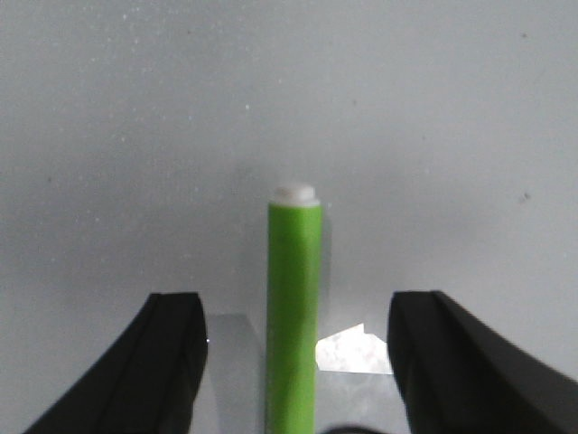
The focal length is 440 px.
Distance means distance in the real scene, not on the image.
Checking: how far is pixel column 130, row 37 from pixel column 88, row 341? No need to be exact.
Approximately 4 inches.
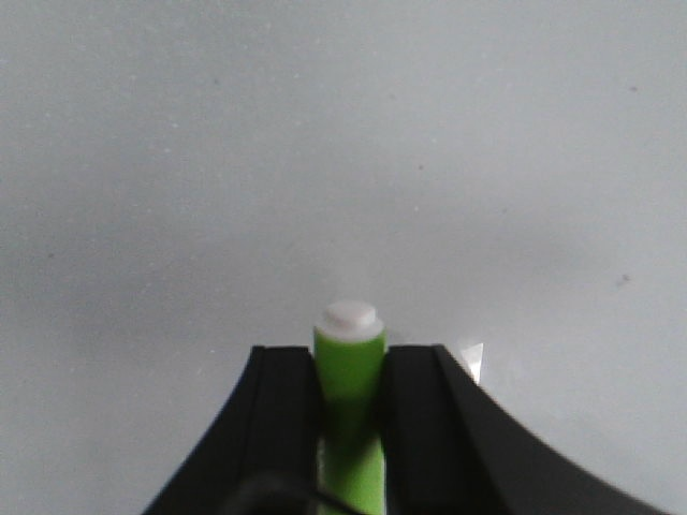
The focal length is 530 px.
Checking: how far is pixel column 601, row 254 from pixel column 435, row 422? No need to be exact.
Approximately 3 inches.
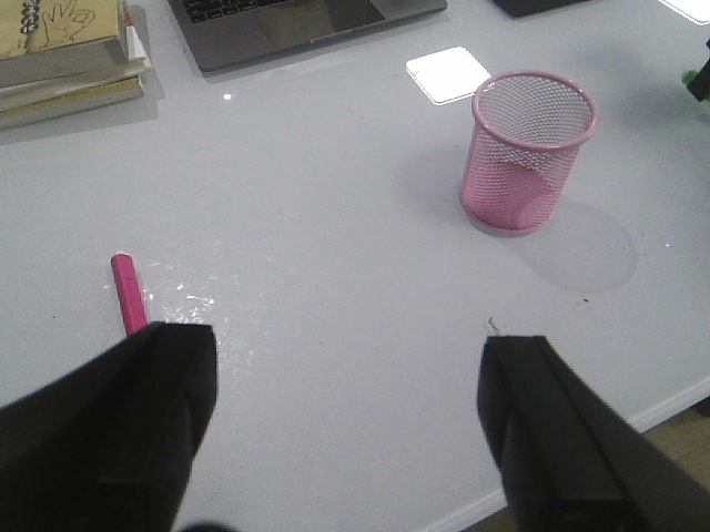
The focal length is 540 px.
Checking: how far is pixel column 91, row 184 from pixel column 595, row 93? No need to be exact.
Approximately 20 inches.
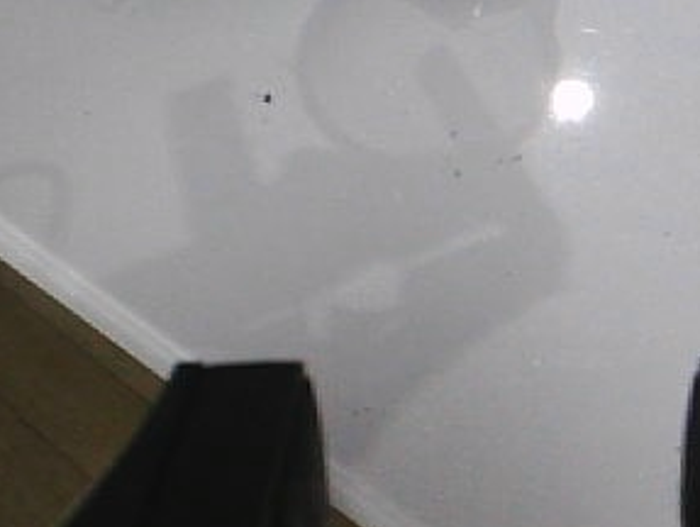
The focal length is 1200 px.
Checking: how far is pixel column 354, row 518 from pixel column 510, row 335? No need to be exact.
Approximately 3 inches.
